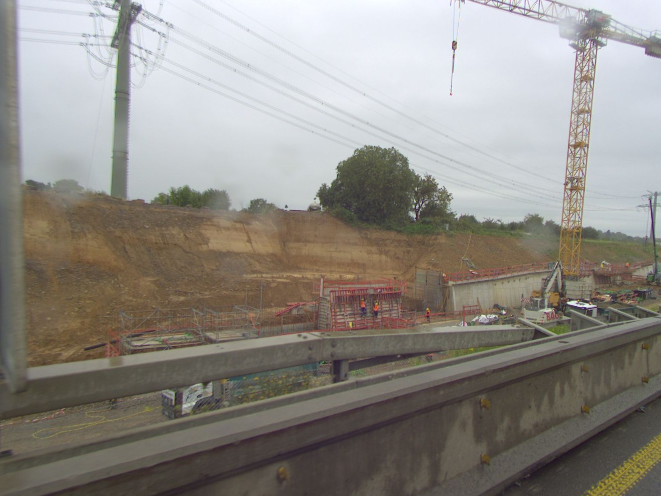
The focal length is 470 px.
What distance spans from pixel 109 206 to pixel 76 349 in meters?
25.9

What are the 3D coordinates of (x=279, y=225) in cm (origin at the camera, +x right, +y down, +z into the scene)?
(-824, -350, 7602)

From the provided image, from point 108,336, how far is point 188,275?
54.5 ft

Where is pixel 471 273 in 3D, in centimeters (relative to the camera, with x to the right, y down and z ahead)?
(1976, 338, 6519)

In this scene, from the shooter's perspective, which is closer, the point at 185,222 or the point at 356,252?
the point at 185,222

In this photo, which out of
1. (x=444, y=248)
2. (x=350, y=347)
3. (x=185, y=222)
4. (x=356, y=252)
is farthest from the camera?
(x=356, y=252)

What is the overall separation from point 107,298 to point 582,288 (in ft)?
169

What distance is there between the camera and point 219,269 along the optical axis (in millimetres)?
60566

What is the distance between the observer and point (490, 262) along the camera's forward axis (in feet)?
237

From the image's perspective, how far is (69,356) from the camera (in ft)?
119

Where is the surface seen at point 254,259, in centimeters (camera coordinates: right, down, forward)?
(-1064, 153, 6524)

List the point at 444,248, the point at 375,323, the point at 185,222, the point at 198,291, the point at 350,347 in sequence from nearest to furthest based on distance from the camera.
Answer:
the point at 350,347
the point at 375,323
the point at 198,291
the point at 185,222
the point at 444,248

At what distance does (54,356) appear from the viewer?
36.3 m

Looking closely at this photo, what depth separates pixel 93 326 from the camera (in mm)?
42215

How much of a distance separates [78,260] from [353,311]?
28.5 m

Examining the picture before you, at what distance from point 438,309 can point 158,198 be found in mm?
48559

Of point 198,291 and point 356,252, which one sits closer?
point 198,291

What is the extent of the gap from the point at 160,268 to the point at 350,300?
2388cm

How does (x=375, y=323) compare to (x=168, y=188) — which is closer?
(x=375, y=323)

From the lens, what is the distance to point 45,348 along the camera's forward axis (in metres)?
38.2

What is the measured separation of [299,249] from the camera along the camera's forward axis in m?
74.4

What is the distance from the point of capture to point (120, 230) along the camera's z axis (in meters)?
56.7

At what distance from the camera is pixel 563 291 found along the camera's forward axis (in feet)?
157
